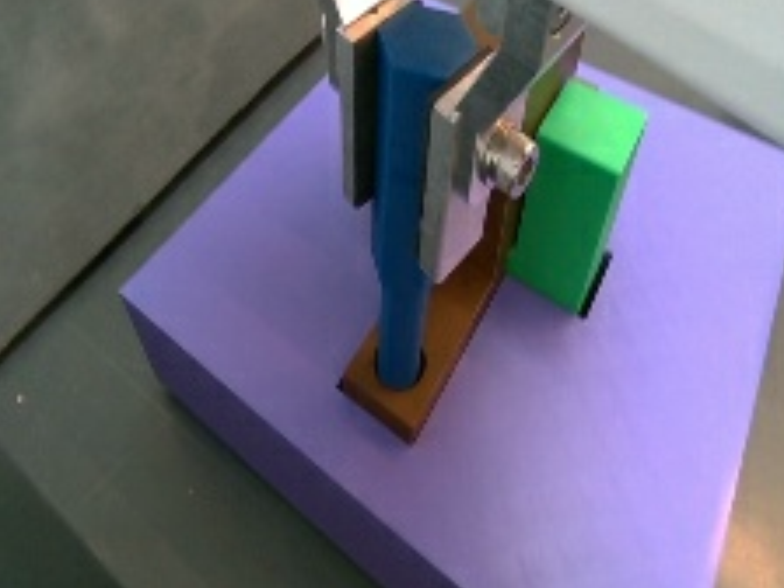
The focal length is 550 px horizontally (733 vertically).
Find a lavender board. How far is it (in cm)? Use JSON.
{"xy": [561, 512], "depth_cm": 18.0}
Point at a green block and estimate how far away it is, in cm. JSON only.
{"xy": [589, 141], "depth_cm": 18.6}
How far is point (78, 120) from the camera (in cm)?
30.5
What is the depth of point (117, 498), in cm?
24.3
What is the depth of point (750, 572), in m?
0.221
